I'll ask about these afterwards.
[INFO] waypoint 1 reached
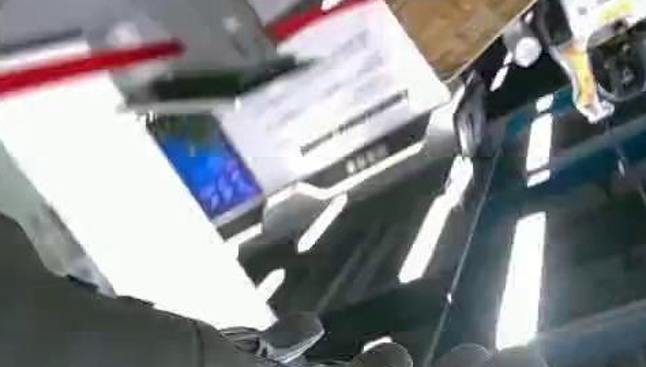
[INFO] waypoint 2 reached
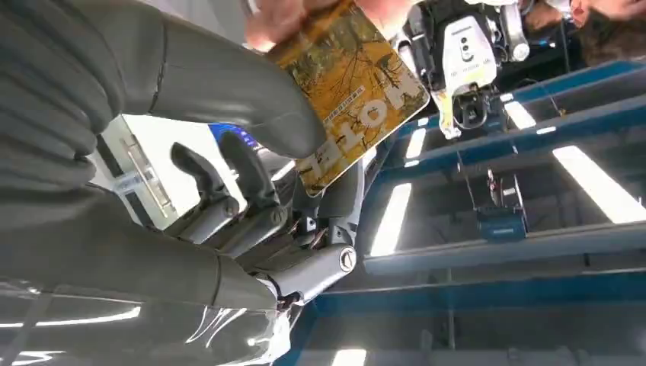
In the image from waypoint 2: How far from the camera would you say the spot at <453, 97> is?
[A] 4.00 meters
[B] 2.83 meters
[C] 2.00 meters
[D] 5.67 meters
C
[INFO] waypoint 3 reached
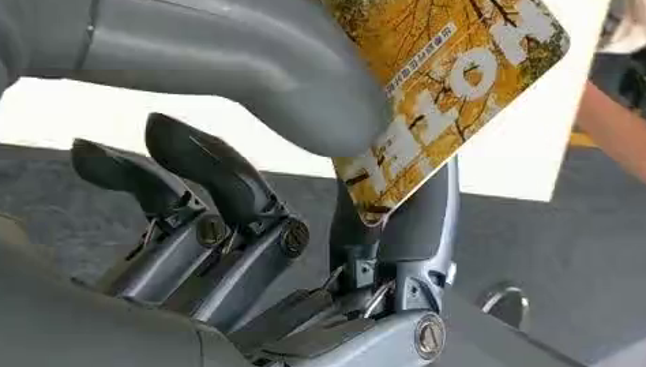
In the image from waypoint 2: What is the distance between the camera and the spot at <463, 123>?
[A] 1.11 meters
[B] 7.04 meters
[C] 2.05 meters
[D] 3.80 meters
C
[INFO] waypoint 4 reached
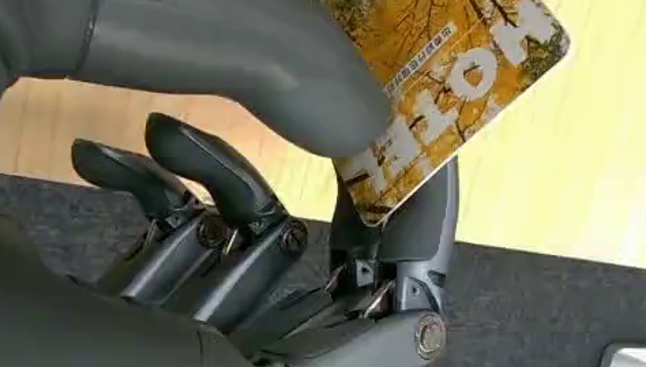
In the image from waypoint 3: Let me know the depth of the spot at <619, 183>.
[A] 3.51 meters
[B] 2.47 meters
B
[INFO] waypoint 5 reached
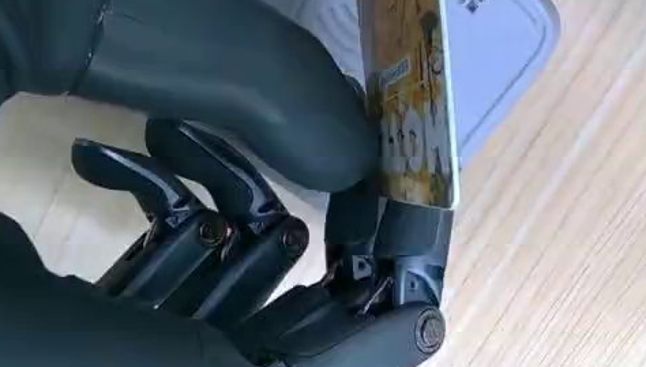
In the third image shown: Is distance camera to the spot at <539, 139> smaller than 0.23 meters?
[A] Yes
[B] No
B
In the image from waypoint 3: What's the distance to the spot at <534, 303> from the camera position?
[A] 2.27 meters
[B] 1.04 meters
A
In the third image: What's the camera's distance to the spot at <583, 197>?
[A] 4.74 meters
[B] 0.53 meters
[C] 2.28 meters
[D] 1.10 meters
C
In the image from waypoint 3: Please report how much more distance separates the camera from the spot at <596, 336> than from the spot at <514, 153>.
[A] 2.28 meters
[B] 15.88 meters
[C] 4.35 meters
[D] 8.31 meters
A
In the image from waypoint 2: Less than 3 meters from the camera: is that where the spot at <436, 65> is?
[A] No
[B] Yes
B
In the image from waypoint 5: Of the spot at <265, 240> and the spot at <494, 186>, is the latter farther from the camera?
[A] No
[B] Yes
B
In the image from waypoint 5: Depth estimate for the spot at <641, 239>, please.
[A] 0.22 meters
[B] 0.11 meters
A
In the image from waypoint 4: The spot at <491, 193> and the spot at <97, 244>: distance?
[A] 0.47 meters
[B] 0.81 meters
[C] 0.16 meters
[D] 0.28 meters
B
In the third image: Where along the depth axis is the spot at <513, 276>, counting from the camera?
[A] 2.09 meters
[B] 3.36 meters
A
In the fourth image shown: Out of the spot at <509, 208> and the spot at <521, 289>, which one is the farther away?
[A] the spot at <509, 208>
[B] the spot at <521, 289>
B
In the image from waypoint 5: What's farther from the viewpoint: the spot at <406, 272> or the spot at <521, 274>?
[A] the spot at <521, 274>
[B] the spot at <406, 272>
A
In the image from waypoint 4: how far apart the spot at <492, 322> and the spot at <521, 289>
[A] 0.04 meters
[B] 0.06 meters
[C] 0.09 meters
C
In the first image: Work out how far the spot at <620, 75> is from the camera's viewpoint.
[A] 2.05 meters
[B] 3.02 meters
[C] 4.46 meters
A
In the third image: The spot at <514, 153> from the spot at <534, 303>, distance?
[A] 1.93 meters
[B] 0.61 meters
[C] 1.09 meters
A
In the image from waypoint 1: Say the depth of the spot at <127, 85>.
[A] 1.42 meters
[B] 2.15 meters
A
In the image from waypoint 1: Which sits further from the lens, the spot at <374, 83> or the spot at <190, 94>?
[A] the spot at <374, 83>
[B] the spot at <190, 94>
A
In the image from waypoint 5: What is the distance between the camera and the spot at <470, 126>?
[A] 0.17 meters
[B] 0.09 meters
A
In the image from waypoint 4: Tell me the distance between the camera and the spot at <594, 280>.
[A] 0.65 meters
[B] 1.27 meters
B
